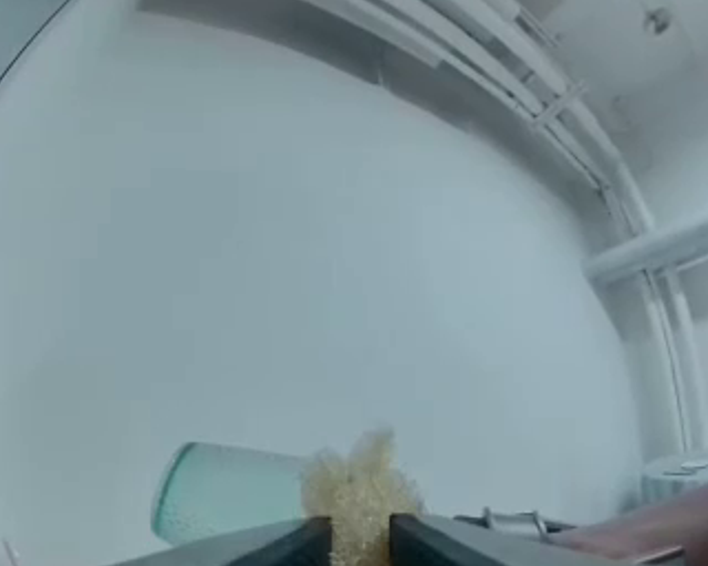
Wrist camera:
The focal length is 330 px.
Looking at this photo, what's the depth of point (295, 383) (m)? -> roughly 0.76m
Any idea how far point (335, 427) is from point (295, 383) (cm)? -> roughly 15cm
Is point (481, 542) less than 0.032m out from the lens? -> no
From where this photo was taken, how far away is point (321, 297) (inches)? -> roughly 35in
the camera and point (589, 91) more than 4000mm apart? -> no
